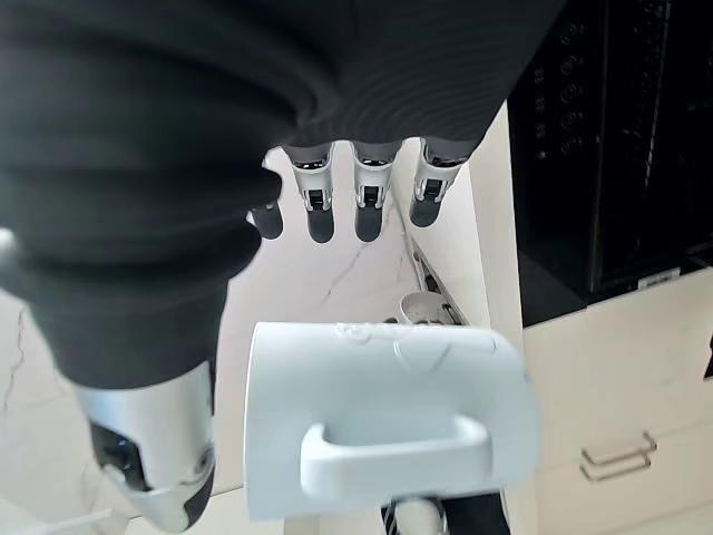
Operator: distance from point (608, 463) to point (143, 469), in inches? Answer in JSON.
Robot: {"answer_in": 45.6}
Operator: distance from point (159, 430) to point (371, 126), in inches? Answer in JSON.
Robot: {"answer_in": 3.6}
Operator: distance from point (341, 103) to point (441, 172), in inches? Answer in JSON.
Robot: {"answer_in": 2.8}
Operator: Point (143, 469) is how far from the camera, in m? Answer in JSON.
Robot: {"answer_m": 0.102}
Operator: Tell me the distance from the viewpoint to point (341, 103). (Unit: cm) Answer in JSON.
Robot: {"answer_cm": 7.3}
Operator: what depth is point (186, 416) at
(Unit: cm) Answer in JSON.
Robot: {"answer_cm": 8.4}
